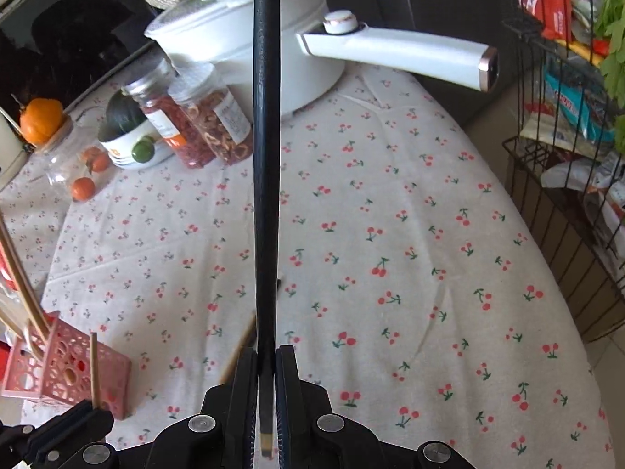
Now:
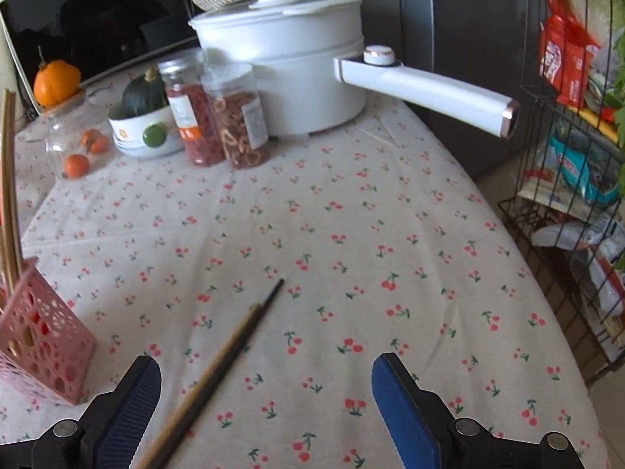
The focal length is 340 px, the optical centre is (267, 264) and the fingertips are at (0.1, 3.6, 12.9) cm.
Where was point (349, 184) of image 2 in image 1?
[335, 163]
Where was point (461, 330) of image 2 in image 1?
[452, 313]
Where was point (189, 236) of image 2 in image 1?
[193, 246]
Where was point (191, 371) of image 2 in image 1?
[210, 378]
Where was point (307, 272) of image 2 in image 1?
[301, 268]
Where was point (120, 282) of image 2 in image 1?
[140, 301]
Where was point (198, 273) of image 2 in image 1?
[205, 282]
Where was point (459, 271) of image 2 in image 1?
[451, 245]
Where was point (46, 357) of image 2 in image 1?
[87, 388]
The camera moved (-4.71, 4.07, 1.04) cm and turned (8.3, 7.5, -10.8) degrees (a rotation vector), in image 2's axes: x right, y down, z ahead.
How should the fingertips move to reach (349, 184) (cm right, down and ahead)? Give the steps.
Same point in image 1: (335, 163)
Lens distortion: small
With the camera's turn undone = (335, 163) rotated by (-8.3, -7.5, 10.8) degrees = (301, 226)
Shift in x = 301 - 349 = -48 px
Pixels from centre = 301 - 267 = 34 px
Depth = (focal length * move right - pixels from centre * move ahead) / shift = (340 * (-4.71) - 34 * 1.04) / (-48) = (-1601.4 - 35.36) / (-48) = -1636.76 / (-48) = 34.1 cm
Right of the camera: about 8.5 cm
Down from the camera: about -8.3 cm
Offset = (right, down, depth) - fingertips = (8.5, -8.3, 34.1) - (0.1, 3.6, 12.9) = (8.4, -11.9, 21.2) cm
Between the fingers? no
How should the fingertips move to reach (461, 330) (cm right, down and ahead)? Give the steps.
Same point in image 1: (452, 313)
Lens distortion: too large to triangulate
Depth by eye: about 21.3 cm
Right of the camera: about 14.0 cm
Down from the camera: about 4.8 cm
Offset = (right, down, depth) - fingertips = (14.0, 4.8, 21.3) - (0.1, 3.6, 12.9) = (13.9, 1.2, 8.4) cm
Between the fingers? no
